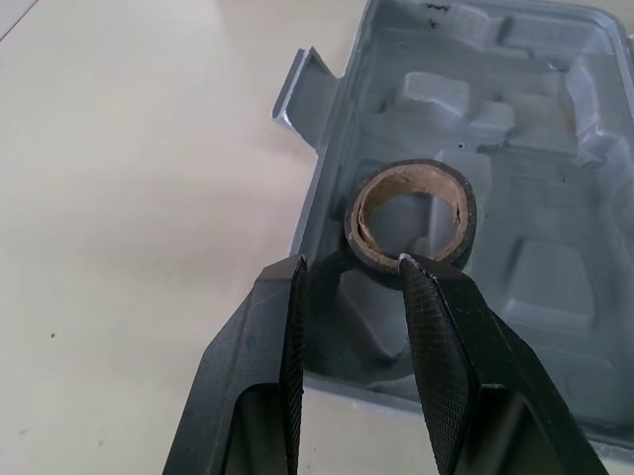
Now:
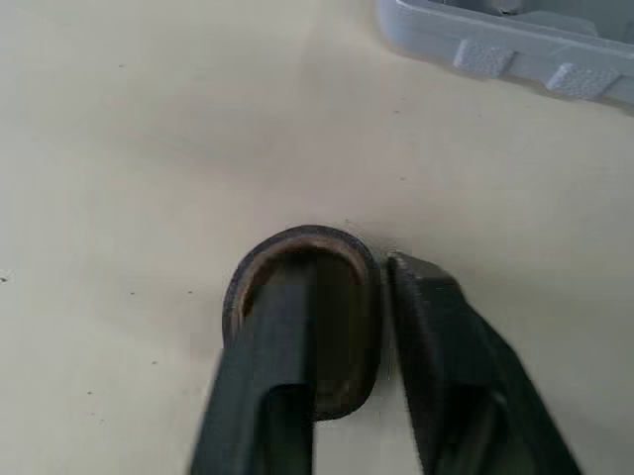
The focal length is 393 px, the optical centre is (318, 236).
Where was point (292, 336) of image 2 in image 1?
on the gripper
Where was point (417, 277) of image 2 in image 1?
on the gripper
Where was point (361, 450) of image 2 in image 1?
out of view
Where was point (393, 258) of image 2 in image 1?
on the gripper
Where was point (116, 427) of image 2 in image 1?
out of view
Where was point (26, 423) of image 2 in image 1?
out of view
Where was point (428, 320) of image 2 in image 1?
on the gripper
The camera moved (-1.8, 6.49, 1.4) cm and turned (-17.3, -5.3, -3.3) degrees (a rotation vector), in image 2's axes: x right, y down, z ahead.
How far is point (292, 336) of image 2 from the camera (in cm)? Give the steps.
Match in image 1: it moves with the camera, so can't triangulate
Depth ≈ 6.5 cm
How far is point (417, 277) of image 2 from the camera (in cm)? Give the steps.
Match in image 1: it moves with the camera, so can't triangulate
Depth ≈ 8.2 cm
